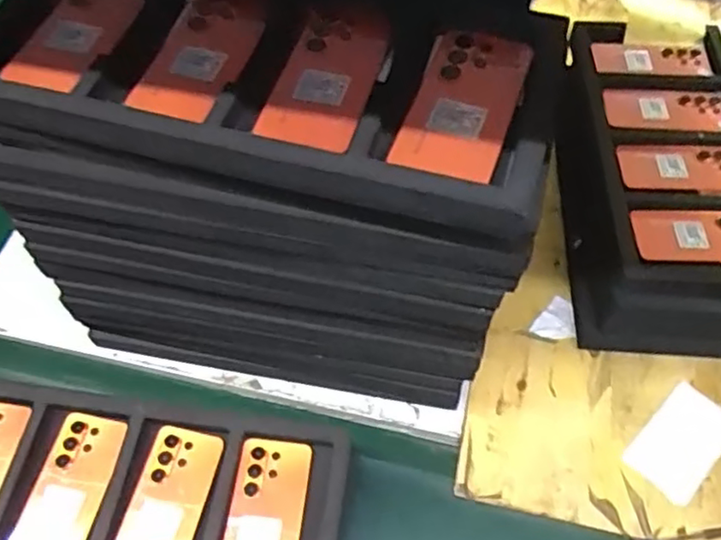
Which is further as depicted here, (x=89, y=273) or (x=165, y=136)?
(x=89, y=273)

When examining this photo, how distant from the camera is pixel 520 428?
0.782 m

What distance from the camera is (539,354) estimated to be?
834 millimetres

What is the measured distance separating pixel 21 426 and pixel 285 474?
12.43 inches

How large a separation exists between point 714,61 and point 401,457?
2.426 feet

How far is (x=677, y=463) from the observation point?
0.755 m

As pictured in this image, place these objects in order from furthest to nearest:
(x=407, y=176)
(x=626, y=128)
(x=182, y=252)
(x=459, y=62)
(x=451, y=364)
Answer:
(x=626, y=128)
(x=451, y=364)
(x=182, y=252)
(x=459, y=62)
(x=407, y=176)

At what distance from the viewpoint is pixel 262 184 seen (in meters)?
0.497

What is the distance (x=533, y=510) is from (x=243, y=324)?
0.396 meters

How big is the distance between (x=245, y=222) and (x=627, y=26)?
75.5cm

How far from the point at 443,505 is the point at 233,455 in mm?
252

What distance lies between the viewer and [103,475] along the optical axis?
0.679m

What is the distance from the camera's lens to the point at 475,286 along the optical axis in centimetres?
54.3

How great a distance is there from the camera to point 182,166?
0.508m

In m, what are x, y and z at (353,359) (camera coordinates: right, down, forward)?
(-0.008, 0.102, 0.713)

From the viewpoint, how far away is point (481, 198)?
444 millimetres

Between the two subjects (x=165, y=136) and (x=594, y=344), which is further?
(x=594, y=344)

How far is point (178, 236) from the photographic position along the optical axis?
58.2 centimetres

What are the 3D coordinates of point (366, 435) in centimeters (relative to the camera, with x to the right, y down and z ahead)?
(0.7, 20.3, 76.7)

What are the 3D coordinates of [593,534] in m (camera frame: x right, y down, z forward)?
(0.263, 0.299, 0.706)

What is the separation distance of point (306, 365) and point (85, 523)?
296 millimetres

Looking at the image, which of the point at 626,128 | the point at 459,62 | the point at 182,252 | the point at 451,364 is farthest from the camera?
the point at 626,128
